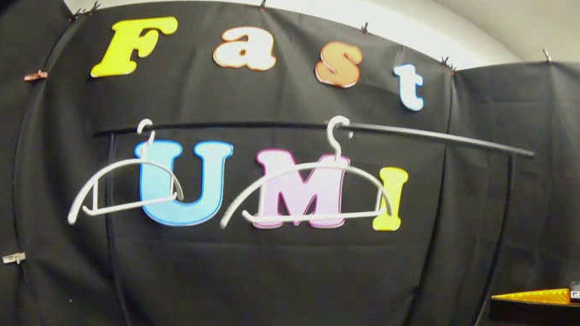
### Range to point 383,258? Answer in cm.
100.1

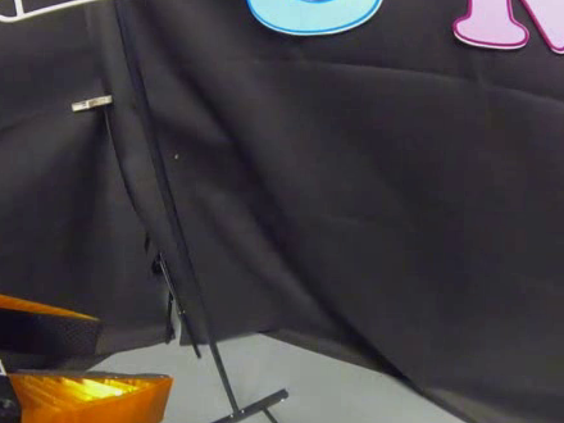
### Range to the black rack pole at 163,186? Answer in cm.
62.8

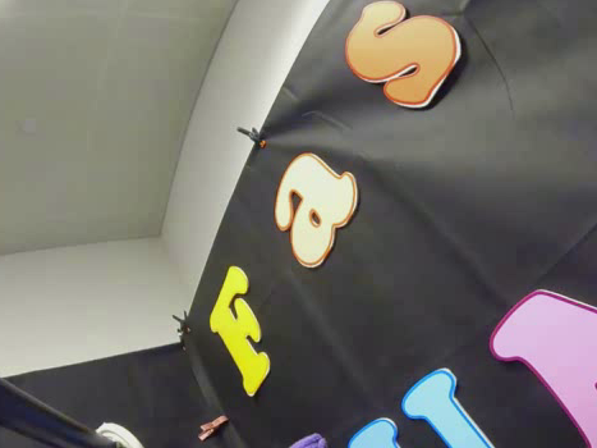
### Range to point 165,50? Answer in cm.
194.2

